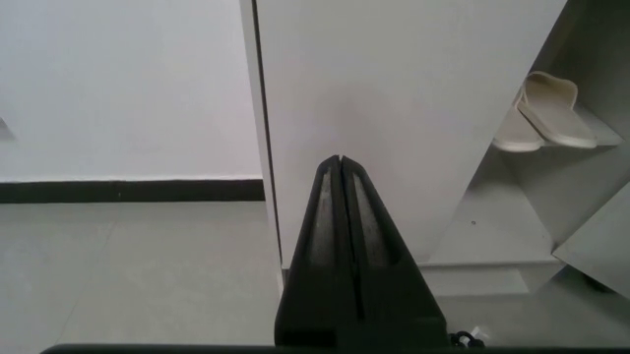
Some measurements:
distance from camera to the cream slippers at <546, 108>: 46.6 cm
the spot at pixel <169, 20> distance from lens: 51.0 cm
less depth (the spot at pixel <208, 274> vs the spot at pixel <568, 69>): the spot at pixel <568, 69>
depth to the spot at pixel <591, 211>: 49.8 cm
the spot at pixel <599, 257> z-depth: 49.8 cm
